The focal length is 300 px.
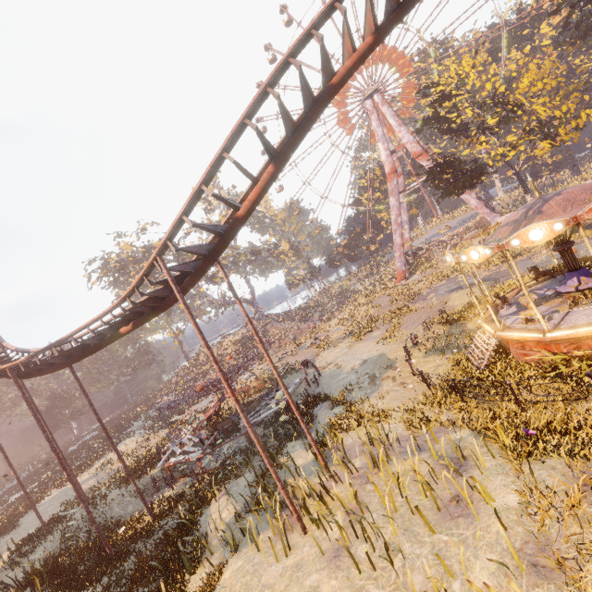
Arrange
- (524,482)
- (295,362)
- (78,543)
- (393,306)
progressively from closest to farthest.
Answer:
(524,482) < (78,543) < (295,362) < (393,306)

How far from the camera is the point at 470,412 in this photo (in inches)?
438

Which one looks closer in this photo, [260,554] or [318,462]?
[260,554]

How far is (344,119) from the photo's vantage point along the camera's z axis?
155 feet

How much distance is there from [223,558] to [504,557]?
7.91 meters

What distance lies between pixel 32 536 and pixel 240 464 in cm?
1415

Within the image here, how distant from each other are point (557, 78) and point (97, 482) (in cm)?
5074

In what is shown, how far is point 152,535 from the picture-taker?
13578 millimetres

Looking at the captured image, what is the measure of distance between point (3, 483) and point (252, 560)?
190 feet

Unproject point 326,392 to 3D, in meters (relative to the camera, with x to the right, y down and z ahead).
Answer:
(2.01, 6.27, 19.20)

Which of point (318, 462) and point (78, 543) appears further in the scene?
point (78, 543)

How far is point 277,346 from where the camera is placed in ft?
153

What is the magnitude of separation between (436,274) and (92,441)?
51.7 metres

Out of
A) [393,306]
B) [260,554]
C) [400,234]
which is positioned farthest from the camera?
[400,234]

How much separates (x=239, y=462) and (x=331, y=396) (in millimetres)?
6091

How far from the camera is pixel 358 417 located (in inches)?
563

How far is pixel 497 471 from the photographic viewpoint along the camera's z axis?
7301mm

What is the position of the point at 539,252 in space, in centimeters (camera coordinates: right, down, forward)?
(2210, -398, 2684)

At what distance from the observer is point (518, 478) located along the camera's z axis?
6.66 metres

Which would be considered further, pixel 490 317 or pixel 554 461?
pixel 490 317

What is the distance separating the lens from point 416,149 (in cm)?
4150

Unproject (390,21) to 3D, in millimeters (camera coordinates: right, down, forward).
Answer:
(2630, -7608, 8211)

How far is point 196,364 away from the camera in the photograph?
5600cm
